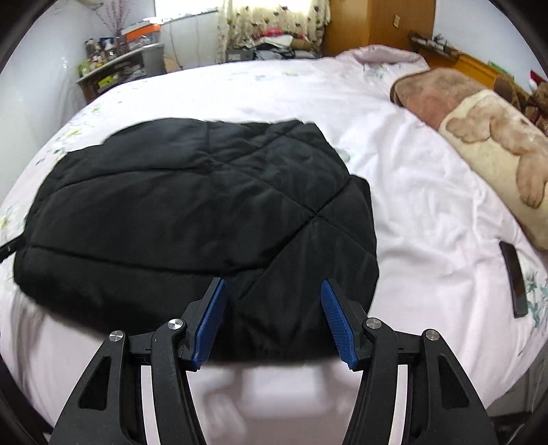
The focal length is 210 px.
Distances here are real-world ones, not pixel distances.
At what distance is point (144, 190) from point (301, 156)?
136mm

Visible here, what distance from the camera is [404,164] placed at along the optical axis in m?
0.311

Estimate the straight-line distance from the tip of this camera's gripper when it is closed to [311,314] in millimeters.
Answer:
32

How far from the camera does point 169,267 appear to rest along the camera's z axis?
12.5 cm

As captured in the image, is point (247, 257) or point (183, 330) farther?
point (247, 257)

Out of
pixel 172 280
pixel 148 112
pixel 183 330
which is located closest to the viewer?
pixel 183 330

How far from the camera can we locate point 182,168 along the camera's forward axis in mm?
152

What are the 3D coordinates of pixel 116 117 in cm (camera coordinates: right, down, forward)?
(-49.5, -35.7, 46.0)

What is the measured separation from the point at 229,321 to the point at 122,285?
0.080m

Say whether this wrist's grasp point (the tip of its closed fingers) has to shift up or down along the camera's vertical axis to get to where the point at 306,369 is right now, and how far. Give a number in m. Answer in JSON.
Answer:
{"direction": "down", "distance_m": 0.080}

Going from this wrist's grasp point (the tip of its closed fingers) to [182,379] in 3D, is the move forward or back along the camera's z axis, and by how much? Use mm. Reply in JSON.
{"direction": "back", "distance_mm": 80}

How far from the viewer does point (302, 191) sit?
159 millimetres

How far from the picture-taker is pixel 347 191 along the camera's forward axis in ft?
0.564

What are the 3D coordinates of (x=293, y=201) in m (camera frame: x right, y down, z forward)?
(0.015, -0.021, 0.153)

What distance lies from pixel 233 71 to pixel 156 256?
35.35 inches

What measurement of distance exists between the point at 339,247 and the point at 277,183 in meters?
0.066

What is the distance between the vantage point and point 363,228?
0.157m

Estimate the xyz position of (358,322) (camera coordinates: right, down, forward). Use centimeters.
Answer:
(3.5, 3.8, 7.6)

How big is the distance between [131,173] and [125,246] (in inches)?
2.51

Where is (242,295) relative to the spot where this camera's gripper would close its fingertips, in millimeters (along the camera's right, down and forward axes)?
(-21, 7, 5)

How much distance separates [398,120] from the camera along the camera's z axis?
0.412 metres

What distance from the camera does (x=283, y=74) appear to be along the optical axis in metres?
0.639

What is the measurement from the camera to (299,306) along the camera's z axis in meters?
0.133

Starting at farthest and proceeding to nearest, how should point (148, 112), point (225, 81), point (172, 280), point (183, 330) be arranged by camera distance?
point (225, 81)
point (148, 112)
point (172, 280)
point (183, 330)

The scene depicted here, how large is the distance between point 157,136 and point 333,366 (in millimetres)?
276

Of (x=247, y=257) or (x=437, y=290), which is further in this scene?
(x=437, y=290)

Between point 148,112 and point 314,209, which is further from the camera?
point 148,112
